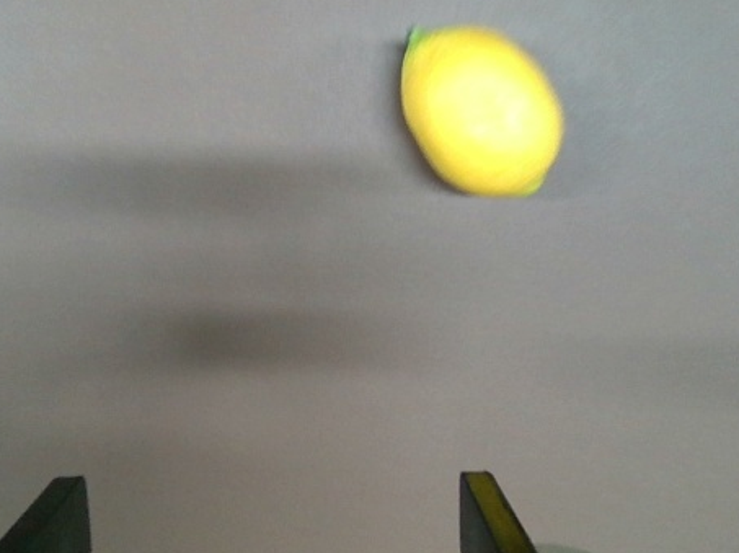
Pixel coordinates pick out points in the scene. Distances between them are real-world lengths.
- distance pixel (61, 346) to pixel (565, 5): 12.7 inches.
- depth order pixel (500, 72) vs pixel (731, 468) - farther: Pixel (731, 468).
- which nearer pixel (734, 530) vs pixel (526, 134): Pixel (526, 134).
